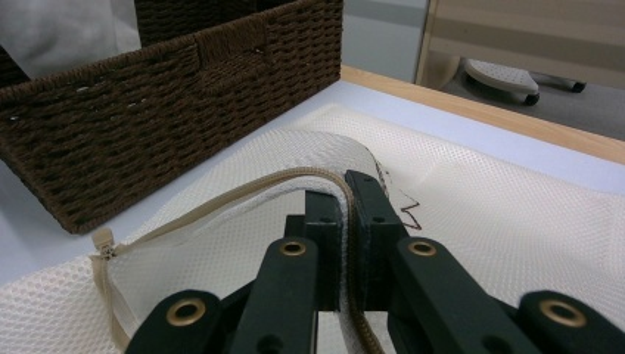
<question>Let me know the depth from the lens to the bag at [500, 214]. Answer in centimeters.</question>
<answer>25.8</answer>
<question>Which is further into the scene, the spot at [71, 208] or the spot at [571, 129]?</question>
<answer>spot at [571, 129]</answer>
